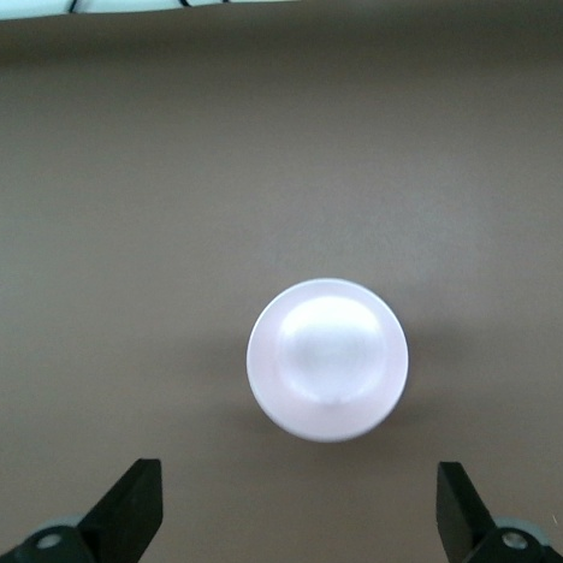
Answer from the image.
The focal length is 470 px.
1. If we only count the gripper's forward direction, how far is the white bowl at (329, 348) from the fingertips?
8.8 in
